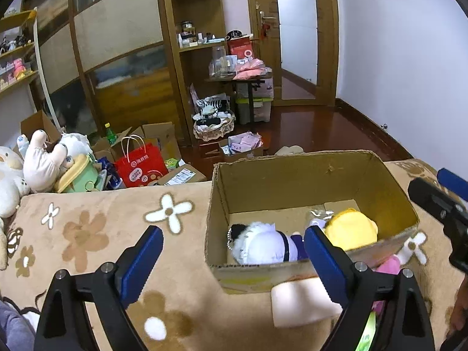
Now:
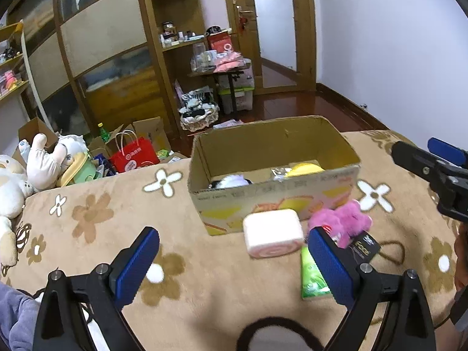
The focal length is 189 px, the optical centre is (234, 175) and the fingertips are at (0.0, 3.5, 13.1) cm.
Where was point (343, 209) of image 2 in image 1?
[386, 271]
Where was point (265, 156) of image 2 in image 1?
[299, 193]
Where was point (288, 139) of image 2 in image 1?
[331, 176]
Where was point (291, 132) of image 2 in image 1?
[336, 168]
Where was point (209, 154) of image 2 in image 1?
[231, 189]
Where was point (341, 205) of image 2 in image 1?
[382, 263]
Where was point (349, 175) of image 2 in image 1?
[405, 238]
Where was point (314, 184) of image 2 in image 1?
[368, 252]
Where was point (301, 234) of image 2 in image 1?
[340, 310]
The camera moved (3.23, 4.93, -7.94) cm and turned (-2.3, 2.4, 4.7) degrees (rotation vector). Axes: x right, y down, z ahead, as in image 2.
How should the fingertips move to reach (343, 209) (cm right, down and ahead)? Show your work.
In image 1: (386, 271)
Lens distortion: too large to triangulate
Estimated depth ~ 25.3 cm
Right of the camera ~ 16.9 cm
Down from the camera ~ 5.3 cm
From the fingertips = (right, down, depth) - fingertips = (16.9, 5.3, 25.3) - (0.0, 3.5, 13.1) = (16.9, 1.8, 12.2) cm
Would the fingertips close on that exact spot? no
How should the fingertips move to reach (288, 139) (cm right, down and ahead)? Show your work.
In image 1: (331, 176)
Lens distortion: too large to triangulate
Estimated depth ~ 35.0 cm
Right of the camera ~ 10.7 cm
Down from the camera ~ -7.1 cm
From the fingertips = (right, down, depth) - fingertips = (10.7, -7.1, 35.0) - (0.0, 3.5, 13.1) = (10.7, -10.6, 21.9) cm
Would the fingertips close on that exact spot? no
